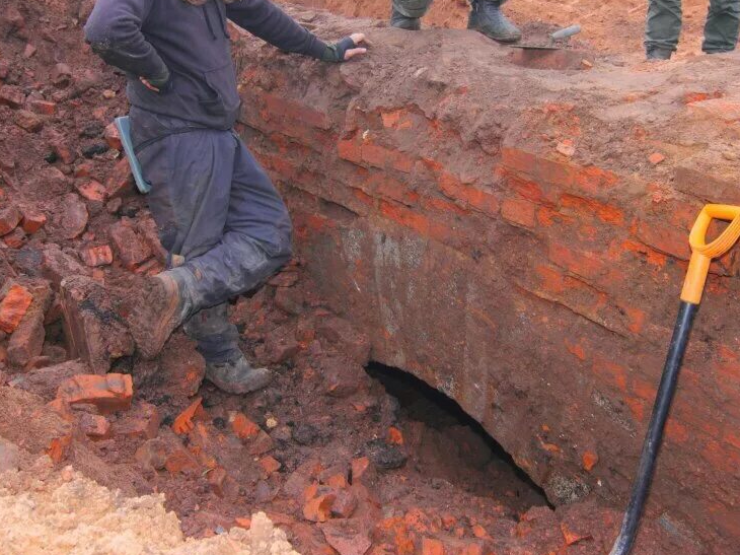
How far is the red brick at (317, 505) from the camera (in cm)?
281.6
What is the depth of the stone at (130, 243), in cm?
386.7
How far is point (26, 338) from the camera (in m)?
3.121
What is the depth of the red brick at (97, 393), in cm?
280.9
